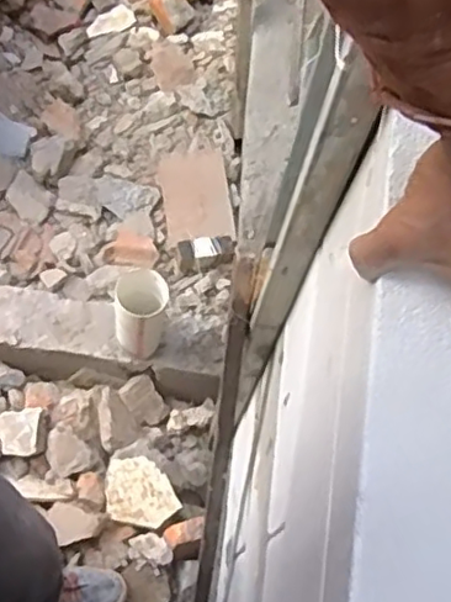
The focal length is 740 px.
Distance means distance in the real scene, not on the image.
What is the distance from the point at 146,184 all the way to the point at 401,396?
1.549 metres

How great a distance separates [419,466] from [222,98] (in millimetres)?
1773

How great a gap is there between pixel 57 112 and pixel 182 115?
0.340 m

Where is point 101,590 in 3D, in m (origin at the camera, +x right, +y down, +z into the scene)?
(-0.227, 0.526, 1.318)

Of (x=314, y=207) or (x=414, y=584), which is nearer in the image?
(x=414, y=584)

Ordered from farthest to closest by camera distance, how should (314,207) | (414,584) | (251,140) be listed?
(251,140) > (314,207) > (414,584)

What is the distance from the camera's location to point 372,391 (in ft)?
1.258

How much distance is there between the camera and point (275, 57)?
1.875 meters

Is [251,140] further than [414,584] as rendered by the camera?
Yes

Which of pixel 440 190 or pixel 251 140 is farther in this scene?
pixel 251 140

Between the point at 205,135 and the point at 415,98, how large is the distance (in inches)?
66.96

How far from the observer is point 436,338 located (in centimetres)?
40.3

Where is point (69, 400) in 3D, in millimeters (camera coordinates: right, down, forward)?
(-339, 215, 1567)

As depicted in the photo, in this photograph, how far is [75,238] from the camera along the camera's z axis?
1.818 meters

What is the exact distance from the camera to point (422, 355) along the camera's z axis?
1.303 ft

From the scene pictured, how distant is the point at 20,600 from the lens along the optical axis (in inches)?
34.80

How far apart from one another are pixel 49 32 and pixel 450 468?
6.514 ft

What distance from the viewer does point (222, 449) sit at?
3.238 feet

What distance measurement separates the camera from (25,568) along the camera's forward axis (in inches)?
32.05

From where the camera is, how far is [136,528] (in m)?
1.432

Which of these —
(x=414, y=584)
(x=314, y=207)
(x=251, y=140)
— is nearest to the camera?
(x=414, y=584)

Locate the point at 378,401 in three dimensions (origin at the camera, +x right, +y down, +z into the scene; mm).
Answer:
(76, 51, 382)

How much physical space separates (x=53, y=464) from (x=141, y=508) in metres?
0.200
